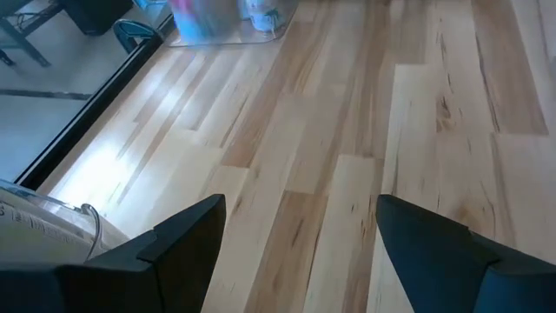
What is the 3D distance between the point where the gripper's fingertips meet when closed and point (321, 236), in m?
0.138

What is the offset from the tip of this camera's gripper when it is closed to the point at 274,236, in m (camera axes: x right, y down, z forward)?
(-0.015, 0.049, 0.137)

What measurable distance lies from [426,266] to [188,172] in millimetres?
278

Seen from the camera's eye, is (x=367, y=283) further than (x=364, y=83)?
No

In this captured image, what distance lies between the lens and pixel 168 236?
69mm

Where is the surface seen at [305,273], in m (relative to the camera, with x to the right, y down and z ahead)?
(0.020, 0.091, 0.222)

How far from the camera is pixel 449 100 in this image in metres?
0.292

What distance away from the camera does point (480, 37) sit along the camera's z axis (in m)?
0.336

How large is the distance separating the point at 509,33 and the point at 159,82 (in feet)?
1.564

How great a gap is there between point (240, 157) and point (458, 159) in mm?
212

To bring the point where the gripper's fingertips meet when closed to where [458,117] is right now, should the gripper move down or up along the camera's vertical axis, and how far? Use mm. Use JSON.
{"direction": "up", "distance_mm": 60}

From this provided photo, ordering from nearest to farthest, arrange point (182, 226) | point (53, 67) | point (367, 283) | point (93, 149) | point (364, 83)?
point (182, 226) < point (367, 283) < point (364, 83) < point (93, 149) < point (53, 67)

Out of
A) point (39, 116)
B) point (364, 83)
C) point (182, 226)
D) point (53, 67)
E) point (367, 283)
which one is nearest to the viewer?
point (182, 226)

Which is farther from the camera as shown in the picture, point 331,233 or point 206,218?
point 331,233

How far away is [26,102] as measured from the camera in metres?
2.475

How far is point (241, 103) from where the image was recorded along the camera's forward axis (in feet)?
1.198

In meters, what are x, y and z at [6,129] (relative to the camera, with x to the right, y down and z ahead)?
(-2.232, -0.244, 2.273)

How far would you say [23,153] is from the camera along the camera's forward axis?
2.028 metres

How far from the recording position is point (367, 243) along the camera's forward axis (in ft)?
0.738

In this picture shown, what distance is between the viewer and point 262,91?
0.370 metres

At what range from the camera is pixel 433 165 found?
25.2cm

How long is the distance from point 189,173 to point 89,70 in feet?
9.674

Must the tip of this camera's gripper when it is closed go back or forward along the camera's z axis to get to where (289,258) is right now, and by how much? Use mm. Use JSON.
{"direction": "forward", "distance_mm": 123}

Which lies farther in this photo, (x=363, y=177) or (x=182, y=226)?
(x=363, y=177)

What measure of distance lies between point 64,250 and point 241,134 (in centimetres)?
20.6

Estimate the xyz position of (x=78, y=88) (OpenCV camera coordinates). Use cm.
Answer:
(-176.4, -62.0, 243.8)

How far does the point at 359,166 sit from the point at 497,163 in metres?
0.115
